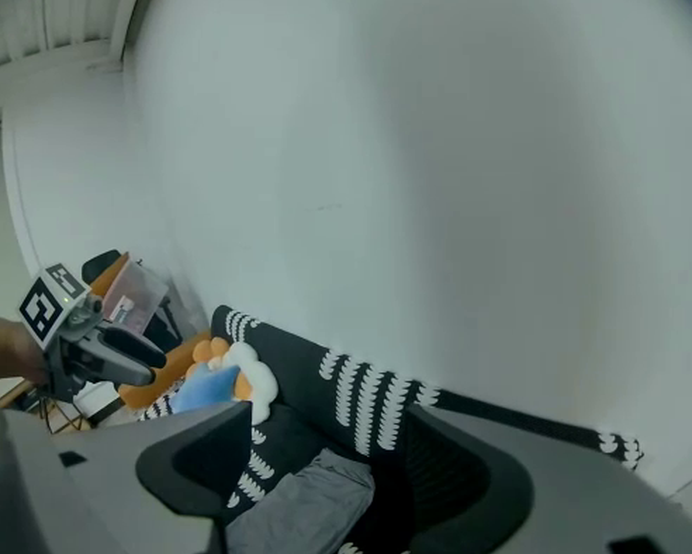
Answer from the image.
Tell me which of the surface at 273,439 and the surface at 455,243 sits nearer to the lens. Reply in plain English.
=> The surface at 455,243, it seems.
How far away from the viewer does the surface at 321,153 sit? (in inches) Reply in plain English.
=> It's roughly 14.9 inches from the lens.
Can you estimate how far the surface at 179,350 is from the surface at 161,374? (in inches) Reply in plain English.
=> About 5.8 inches.
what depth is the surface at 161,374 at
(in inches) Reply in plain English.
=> The surface at 161,374 sits about 27.1 inches away.
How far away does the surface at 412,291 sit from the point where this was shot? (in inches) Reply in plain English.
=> Approximately 14.8 inches.
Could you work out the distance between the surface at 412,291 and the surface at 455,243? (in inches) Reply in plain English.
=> Around 4.5 inches, point to point.
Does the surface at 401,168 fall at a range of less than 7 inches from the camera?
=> no
